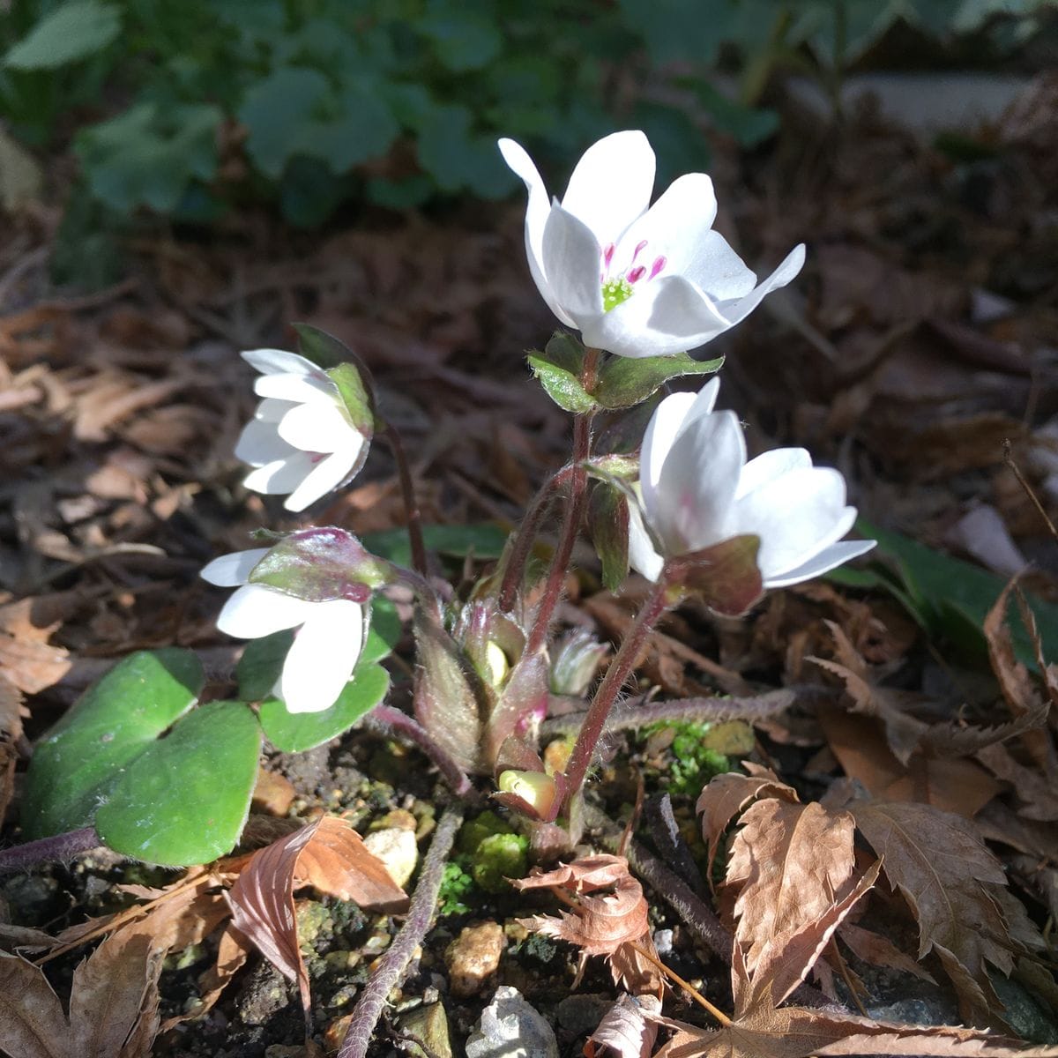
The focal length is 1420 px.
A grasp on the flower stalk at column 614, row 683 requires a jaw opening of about 0.2 cm.
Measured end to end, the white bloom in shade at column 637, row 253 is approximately 2.6 cm.
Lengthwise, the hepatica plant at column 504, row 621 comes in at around 8.7 cm.
